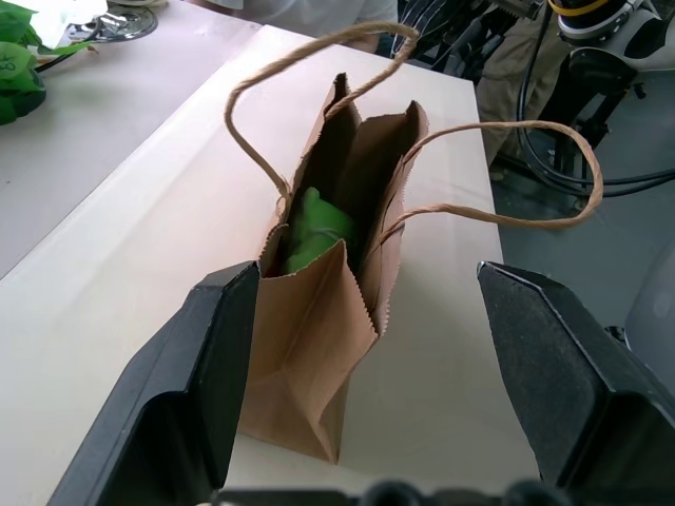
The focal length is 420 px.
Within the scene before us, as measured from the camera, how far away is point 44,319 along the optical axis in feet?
0.863

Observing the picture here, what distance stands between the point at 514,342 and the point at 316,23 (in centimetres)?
89.8

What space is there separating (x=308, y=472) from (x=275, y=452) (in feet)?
0.071

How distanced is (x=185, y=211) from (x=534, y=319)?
325 mm

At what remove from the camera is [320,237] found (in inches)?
8.75

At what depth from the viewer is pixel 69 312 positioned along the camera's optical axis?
26.9 cm

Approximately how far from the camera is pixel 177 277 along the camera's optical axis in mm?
305

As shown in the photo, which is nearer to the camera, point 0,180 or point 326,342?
point 326,342

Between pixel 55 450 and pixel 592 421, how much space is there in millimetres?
259

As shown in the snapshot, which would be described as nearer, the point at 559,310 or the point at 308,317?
the point at 559,310

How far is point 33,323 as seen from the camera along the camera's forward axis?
260 mm

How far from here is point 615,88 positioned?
368 mm

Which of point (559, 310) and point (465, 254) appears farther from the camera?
point (465, 254)

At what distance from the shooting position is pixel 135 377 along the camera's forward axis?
6.3cm

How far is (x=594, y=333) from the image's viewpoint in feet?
0.219

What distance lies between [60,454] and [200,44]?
21.72 inches

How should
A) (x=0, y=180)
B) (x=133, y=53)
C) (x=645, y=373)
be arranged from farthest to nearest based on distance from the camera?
(x=133, y=53)
(x=0, y=180)
(x=645, y=373)

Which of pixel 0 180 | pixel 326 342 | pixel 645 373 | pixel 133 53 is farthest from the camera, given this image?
pixel 133 53

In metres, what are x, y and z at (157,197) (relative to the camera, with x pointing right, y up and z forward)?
(-0.154, 0.050, 0.357)

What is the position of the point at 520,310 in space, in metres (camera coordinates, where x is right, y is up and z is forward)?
(0.037, -0.011, 0.083)

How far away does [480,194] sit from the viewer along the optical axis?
18.07 inches

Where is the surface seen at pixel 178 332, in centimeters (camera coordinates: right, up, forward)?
(-2.6, -1.3, 6.8)
